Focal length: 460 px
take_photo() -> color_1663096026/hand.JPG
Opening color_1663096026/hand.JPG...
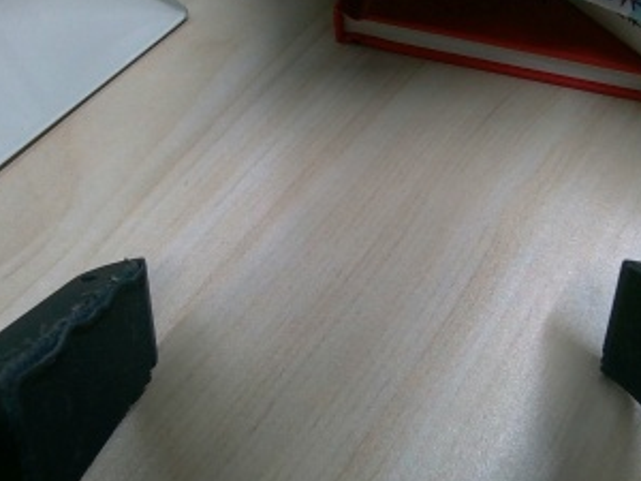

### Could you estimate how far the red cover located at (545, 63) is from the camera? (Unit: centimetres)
approx. 12.3 cm

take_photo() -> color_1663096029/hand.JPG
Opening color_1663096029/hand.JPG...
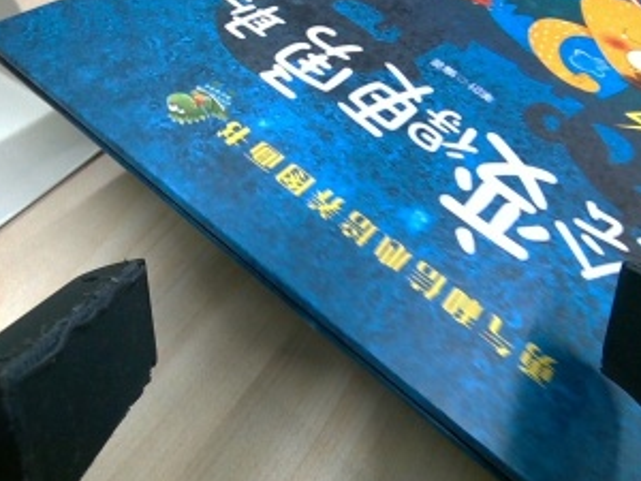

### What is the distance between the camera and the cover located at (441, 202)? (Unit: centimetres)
approx. 10.8 cm

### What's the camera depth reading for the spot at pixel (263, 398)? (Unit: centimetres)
approx. 12.6 cm

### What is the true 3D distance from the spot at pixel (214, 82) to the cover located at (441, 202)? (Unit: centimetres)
approx. 6.7 cm

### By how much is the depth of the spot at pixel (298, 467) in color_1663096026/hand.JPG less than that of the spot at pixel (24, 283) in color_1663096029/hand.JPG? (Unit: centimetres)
4.7 cm

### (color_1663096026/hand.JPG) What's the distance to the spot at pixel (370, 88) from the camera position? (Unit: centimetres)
approx. 12.9 cm

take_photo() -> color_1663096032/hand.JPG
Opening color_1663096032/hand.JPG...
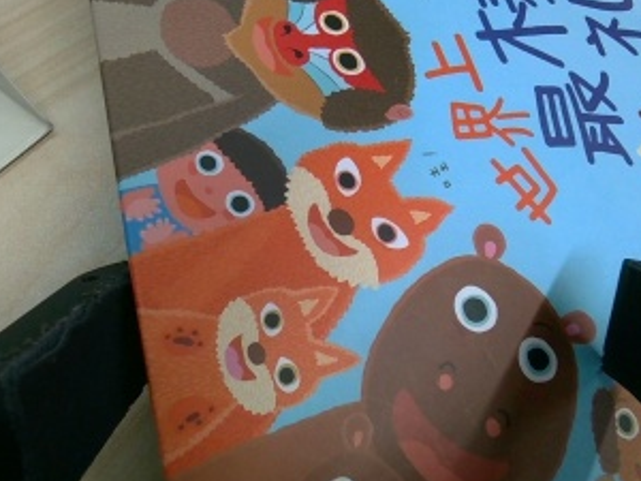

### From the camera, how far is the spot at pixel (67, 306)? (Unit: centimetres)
approx. 6.6 cm

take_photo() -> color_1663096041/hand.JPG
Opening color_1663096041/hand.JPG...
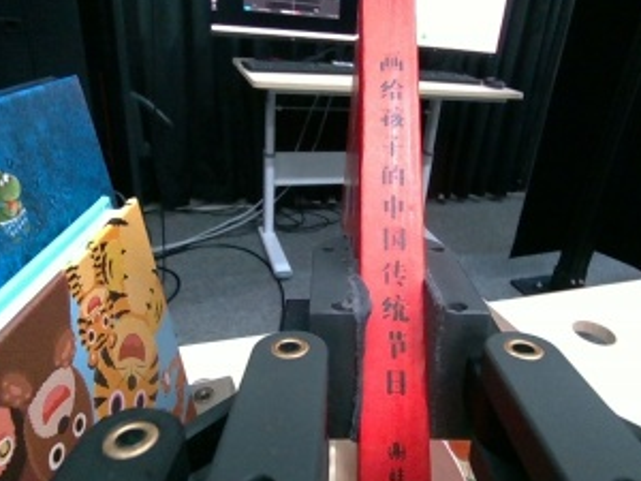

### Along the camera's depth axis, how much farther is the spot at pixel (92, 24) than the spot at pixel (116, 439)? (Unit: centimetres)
approx. 174.1 cm

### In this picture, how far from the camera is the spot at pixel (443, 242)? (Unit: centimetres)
approx. 225.2 cm

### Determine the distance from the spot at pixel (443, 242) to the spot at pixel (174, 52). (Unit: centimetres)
approx. 148.5 cm

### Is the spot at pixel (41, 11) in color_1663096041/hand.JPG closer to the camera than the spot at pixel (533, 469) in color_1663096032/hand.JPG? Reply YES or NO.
NO

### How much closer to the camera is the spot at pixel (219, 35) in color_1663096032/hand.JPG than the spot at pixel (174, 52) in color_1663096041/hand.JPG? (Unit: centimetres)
186.7 cm

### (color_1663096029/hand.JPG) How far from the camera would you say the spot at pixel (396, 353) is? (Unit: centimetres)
approx. 8.5 cm

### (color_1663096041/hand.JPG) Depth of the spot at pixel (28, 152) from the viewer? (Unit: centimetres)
approx. 12.4 cm

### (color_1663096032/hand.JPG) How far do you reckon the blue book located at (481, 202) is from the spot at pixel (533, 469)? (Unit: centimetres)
approx. 5.0 cm

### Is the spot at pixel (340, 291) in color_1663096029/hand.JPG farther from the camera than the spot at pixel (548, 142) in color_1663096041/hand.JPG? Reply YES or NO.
NO

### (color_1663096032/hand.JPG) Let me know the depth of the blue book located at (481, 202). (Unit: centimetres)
approx. 9.3 cm

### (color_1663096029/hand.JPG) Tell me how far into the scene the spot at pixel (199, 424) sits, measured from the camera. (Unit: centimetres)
approx. 12.0 cm

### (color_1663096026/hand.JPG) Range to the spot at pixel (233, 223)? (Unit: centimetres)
approx. 11.1 cm

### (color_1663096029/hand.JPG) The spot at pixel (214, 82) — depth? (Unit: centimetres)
approx. 12.3 cm

